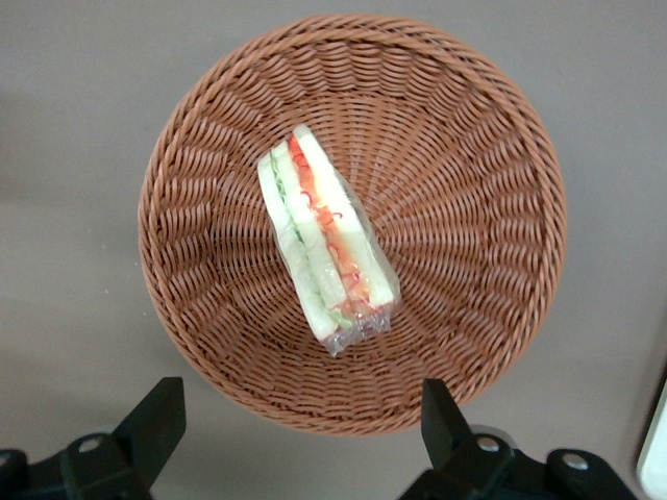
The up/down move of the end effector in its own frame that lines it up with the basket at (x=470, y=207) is 2.5 inches up.
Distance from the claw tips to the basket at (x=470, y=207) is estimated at 8.1 inches.
